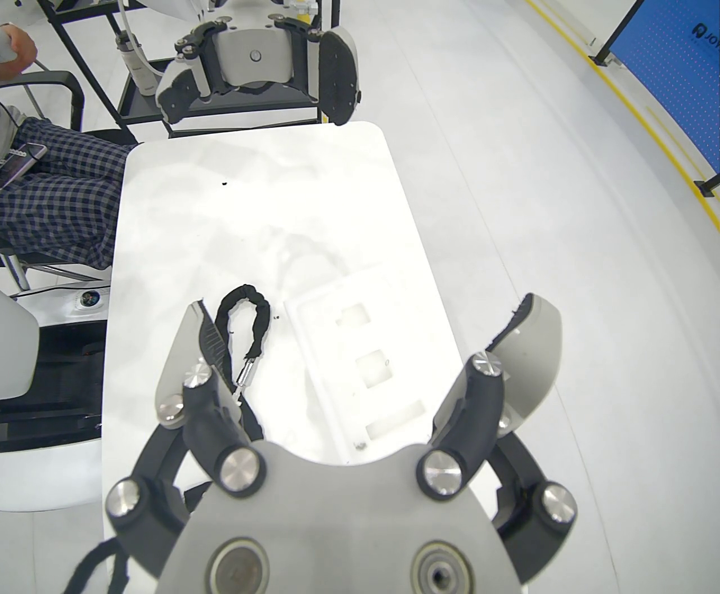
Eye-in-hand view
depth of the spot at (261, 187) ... 56.5 cm
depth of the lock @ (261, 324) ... 45.6 cm
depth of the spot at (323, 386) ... 41.1 cm
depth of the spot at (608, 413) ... 101.2 cm
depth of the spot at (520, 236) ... 129.6 cm
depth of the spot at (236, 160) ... 58.6 cm
